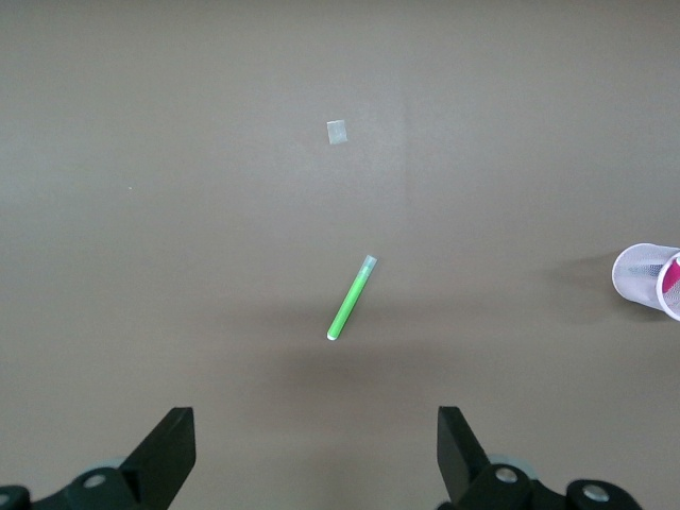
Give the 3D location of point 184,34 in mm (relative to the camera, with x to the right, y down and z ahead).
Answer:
(-211, -299, 542)

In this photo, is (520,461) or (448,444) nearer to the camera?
(448,444)

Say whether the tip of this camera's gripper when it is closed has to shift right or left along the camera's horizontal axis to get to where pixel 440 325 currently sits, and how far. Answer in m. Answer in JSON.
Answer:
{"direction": "right", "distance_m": 0.147}

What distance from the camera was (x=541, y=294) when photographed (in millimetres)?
569

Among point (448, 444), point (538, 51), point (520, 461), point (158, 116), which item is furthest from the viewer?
point (520, 461)

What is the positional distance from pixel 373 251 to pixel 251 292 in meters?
0.184

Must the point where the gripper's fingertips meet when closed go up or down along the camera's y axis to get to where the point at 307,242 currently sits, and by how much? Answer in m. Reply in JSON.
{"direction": "up", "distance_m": 0.086}

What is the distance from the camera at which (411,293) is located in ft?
1.894

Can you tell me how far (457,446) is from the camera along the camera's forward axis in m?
0.122

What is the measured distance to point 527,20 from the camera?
0.520 metres

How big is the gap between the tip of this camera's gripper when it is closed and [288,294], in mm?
428

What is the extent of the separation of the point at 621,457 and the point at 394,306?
1.311ft

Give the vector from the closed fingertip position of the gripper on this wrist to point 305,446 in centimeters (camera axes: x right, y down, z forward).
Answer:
(-4.7, 21.9, 45.1)

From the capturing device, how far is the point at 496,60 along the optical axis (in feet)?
1.735

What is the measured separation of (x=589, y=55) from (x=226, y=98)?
474 millimetres

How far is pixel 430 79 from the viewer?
0.536 metres

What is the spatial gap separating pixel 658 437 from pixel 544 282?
0.938ft

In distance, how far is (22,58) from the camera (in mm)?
556

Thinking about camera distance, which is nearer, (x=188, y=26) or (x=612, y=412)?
(x=188, y=26)

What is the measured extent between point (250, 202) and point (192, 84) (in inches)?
6.85

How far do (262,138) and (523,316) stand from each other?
1.427 feet

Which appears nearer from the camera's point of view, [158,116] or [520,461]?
[158,116]

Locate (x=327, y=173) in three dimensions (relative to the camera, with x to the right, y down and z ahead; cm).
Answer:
(-2.1, -11.7, 56.0)

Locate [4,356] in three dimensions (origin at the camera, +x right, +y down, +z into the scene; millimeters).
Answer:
(-515, 147, 621)

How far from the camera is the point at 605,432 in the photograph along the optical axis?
591mm

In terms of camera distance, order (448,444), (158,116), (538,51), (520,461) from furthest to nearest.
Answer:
(520,461)
(158,116)
(538,51)
(448,444)

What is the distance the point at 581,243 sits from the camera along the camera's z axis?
0.557 metres
